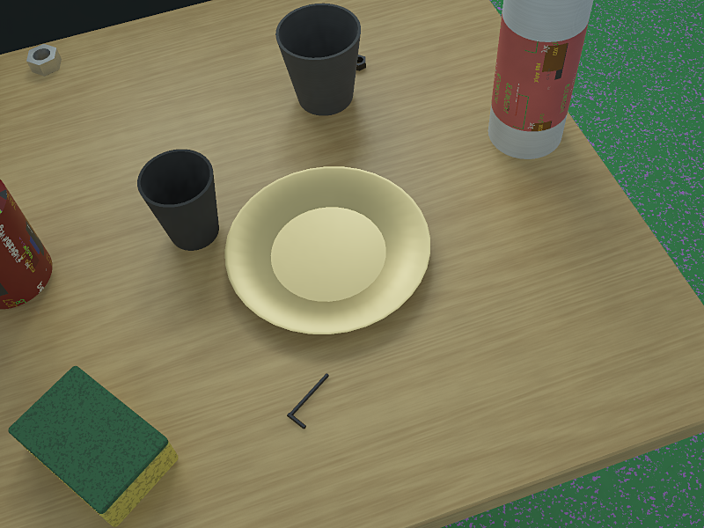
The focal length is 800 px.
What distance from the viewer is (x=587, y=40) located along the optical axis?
2.096 meters

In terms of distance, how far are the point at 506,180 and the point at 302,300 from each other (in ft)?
0.793

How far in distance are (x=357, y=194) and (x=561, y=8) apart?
0.253 m

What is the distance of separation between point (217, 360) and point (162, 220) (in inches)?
5.43

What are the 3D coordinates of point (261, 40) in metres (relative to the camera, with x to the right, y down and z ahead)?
(-0.106, -0.262, 0.937)

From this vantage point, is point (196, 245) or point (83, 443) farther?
point (196, 245)

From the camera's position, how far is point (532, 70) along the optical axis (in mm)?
716

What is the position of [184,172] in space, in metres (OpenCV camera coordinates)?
(-0.158, -0.086, 0.755)

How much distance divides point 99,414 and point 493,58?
56.7 cm

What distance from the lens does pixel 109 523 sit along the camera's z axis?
2.010 feet

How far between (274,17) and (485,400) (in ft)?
1.792

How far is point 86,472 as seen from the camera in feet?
1.992

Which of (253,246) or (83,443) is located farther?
(253,246)

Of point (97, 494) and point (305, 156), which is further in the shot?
point (305, 156)

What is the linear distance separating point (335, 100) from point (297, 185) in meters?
0.114

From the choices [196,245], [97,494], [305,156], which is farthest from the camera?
[305,156]

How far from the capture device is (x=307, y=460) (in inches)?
25.36

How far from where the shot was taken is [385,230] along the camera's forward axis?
76.3 cm

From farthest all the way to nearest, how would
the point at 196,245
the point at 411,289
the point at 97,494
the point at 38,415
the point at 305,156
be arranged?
the point at 305,156 > the point at 196,245 > the point at 411,289 > the point at 38,415 > the point at 97,494

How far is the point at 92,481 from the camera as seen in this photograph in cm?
60.3

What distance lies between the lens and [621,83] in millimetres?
2002

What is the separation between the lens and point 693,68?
6.618ft

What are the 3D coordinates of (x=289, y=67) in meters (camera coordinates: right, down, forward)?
(-0.063, -0.200, 0.812)
